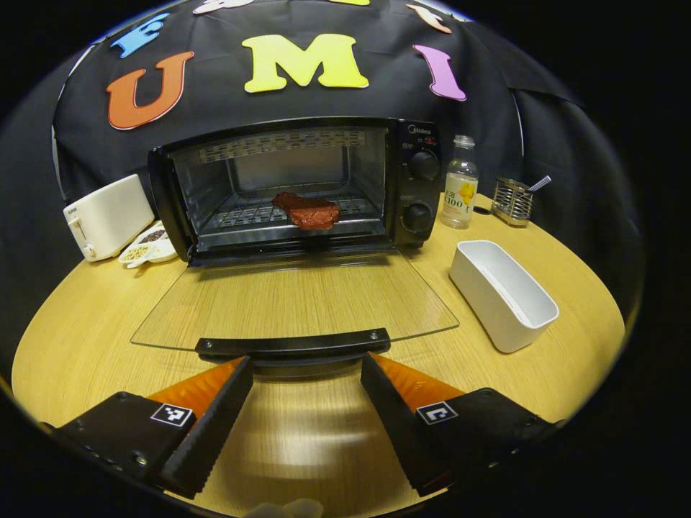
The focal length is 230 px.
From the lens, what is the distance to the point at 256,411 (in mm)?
116

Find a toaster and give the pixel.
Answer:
(107,216)

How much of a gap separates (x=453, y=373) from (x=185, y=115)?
2.376 feet

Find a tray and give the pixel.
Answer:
(502, 293)

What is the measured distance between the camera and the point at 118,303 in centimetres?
18.5

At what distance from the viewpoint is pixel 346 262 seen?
27.7cm

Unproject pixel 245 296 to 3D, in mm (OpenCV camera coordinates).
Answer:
(-105, 45, 224)

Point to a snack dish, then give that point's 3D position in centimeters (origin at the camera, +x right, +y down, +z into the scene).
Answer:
(147, 248), at (-34.2, -2.4, 29.0)

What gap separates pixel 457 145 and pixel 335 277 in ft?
0.976

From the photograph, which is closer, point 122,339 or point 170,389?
point 170,389

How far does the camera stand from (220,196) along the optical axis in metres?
0.331

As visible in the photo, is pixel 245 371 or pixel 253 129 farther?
pixel 253 129

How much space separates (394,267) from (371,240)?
4.5 centimetres

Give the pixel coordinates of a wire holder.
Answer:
(512, 202)

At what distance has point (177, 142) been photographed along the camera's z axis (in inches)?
6.16

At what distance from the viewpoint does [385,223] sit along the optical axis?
0.258 m

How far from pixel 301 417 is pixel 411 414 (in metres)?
0.085

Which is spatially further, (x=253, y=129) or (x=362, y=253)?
(x=362, y=253)

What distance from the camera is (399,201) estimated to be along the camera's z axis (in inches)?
9.30

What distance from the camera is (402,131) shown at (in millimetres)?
192

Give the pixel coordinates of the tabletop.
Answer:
(88,309)

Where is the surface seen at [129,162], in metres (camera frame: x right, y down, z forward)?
(-0.545, -0.303, 0.345)

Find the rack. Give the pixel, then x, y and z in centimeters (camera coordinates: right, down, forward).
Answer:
[254, 216], at (-12.9, -7.0, 30.6)
